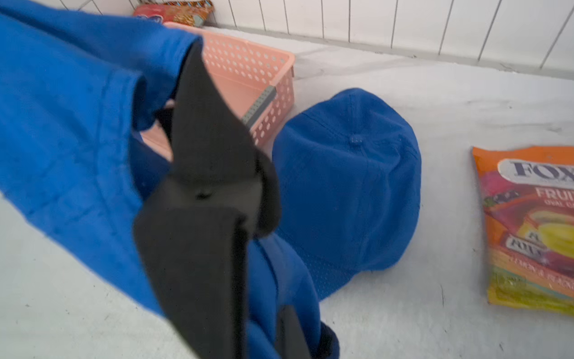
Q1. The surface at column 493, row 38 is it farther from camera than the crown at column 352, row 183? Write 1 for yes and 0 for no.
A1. 1

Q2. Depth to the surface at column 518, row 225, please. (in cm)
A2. The depth is 31.2 centimeters.

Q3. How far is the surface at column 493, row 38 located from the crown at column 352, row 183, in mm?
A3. roughly 356 millimeters

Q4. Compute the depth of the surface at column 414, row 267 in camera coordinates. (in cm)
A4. Looks like 33.5 centimeters.

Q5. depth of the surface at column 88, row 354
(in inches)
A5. Close to 13.4 inches.

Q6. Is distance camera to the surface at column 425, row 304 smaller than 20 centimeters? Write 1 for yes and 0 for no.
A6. 0

